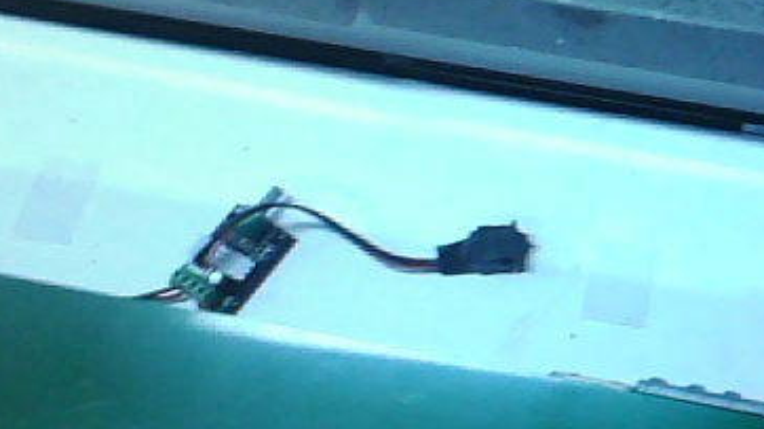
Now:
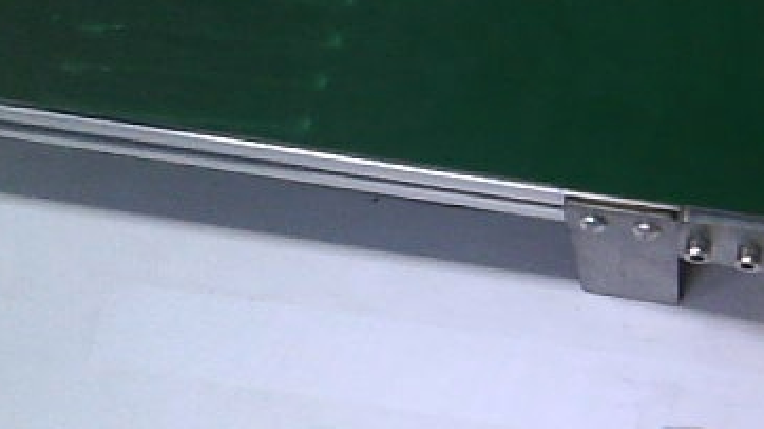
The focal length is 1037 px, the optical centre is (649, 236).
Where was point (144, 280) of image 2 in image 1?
out of view
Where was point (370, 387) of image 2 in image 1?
out of view
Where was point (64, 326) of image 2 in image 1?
out of view
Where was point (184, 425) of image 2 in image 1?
out of view
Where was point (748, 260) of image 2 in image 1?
out of view
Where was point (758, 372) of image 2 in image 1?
out of view
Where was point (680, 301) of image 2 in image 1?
out of view
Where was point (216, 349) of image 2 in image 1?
out of view
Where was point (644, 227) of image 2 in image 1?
out of view
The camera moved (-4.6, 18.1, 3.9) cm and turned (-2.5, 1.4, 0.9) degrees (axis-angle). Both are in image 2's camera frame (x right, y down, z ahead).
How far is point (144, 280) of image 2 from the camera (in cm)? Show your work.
Same point in image 1: out of view, so can't triangulate
Estimated depth: about 35.9 cm
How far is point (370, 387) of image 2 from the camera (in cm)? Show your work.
Same point in image 1: out of view, so can't triangulate
Estimated depth: about 34.1 cm
